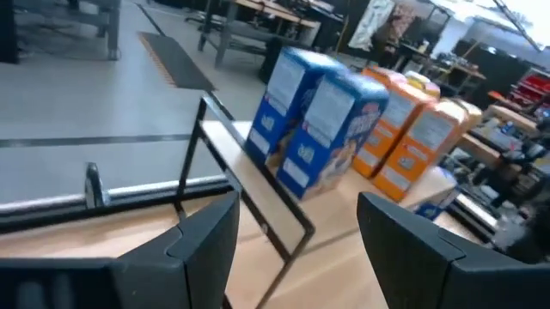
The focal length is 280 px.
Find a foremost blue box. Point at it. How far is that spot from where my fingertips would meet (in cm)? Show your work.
Where the fingertips would meet: at (302, 205), depth ~ 11.0 cm
Foremost blue box: at (348, 104), depth ~ 23.1 cm
Ahead = object depth - fingertip depth = 23.1 - 11.0 = 12.1 cm
Right of the fingertips ~ 4.9 cm
Down from the fingertips ~ -6.3 cm
Distance = sqrt(ahead**2 + right**2 + down**2) = sqrt(12.1**2 + 4.9**2 + (-6.3)**2) = 14.5 cm
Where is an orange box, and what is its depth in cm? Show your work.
Pixel: (436, 129)
Opposite edges: (403, 136), (437, 160)
Size in the image = sqrt((437 - 403)**2 + (160 - 136)**2) = 42 px
Physical size ~ 4.6 cm
Depth = focal length * physical size / size in the image = 280 * 4.6 / 42 = 30.7 cm
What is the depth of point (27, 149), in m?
1.46
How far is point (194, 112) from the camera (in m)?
2.40
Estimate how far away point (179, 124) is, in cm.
217.1
